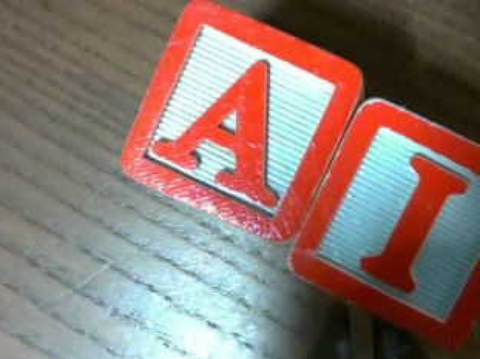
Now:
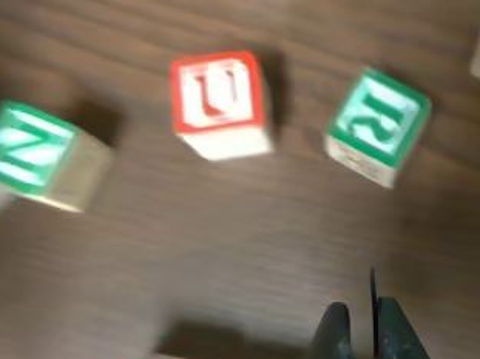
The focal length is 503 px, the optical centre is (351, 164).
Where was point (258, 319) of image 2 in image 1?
[440, 22]
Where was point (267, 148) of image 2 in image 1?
out of view
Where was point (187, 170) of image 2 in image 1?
out of view
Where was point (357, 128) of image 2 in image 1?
out of view
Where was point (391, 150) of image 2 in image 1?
out of view
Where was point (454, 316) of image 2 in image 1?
out of view
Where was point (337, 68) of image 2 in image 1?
out of view
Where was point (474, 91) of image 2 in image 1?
out of view
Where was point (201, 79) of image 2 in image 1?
out of view
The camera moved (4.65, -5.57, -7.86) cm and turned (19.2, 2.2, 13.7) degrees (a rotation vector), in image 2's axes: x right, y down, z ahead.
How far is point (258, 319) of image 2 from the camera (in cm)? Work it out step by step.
Match in image 1: (440, 22)
Lens distortion: small
With the camera's turn undone = (440, 22) rotated by (-19.2, -2.2, -13.7) degrees = (402, 179)
Parallax in x = 402 − 258 = 144 px
Pixels from centre = 402 − 351 = 51 px
Depth = (focal length × move right − pixels from centre × move ahead) ÷ parallax = (503 × 4.65 − 51 × (-7.86)) ÷ 144 = (2338.95 − (-400.86)) ÷ 144 = 2739.81 ÷ 144 = 19.0 cm
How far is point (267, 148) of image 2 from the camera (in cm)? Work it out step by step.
Match in image 1: out of view, so can't triangulate
Depth ≈ 20.4 cm
